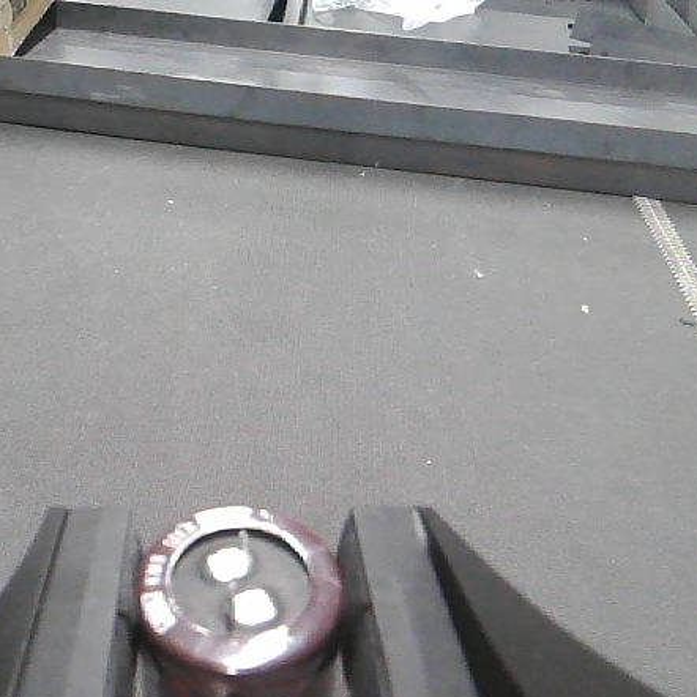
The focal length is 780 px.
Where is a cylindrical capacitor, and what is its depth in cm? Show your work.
Pixel: (242, 584)
Edges: (144, 631), (336, 631)
Size in pixels = 336 - 144 = 192 px
True size ≈ 2.4 cm
Depth = focal length × true size / size in pixels = 780 × 2.4 / 192 = 9.8 cm
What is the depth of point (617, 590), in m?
0.493
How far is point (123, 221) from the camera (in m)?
0.757
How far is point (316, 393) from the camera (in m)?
0.606
